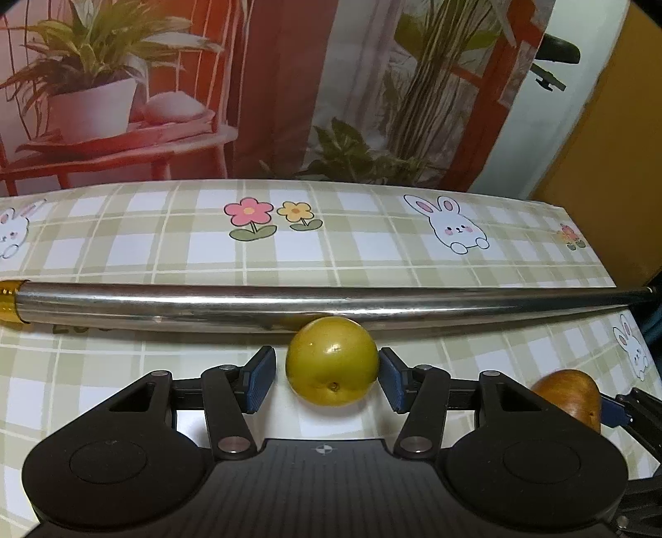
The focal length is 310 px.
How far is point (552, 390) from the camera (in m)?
0.127
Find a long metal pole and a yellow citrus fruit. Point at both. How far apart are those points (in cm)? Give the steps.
Long metal pole: pixel (143, 307), depth ~ 15.4 cm
Yellow citrus fruit: pixel (332, 363), depth ~ 13.8 cm
Gap across the image ~ 10.8 cm
Depth gap = 15.4 - 13.8 = 1.6 cm
Straight-line distance = sqrt(gap across the image**2 + depth gap**2) = sqrt(10.8**2 + 1.6**2) = 10.9 cm
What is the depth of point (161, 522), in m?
0.033
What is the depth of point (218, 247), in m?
0.222
